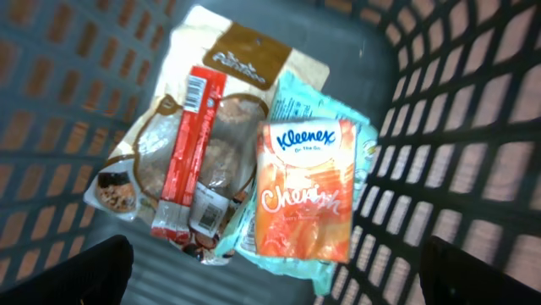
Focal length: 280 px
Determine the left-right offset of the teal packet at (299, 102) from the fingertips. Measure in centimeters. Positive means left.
-2
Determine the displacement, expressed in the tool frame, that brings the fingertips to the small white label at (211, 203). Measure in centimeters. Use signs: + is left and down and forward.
5, 8, 13
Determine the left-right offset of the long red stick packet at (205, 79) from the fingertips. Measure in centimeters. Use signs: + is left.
6
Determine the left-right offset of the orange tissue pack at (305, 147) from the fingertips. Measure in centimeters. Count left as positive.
-2
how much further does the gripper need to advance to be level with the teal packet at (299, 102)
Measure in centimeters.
9
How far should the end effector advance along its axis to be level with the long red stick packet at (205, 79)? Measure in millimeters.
182
